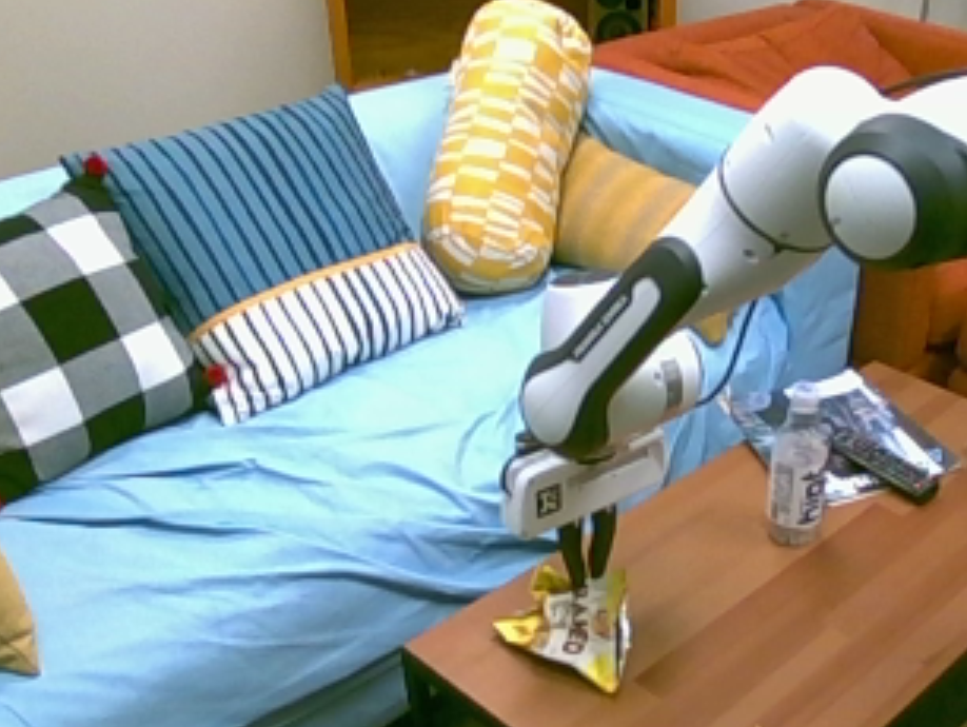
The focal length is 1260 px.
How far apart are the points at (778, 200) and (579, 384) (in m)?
0.242
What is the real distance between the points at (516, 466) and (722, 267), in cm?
34.7
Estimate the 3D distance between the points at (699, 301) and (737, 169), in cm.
10.6
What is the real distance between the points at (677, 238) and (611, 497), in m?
0.393
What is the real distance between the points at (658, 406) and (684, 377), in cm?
3.8
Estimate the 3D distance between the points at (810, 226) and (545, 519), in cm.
45.1
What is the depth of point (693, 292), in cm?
98.6
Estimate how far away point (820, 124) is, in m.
0.895
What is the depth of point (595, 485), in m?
1.296
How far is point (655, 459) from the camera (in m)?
1.343
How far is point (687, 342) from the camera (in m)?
1.163
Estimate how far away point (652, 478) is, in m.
1.351
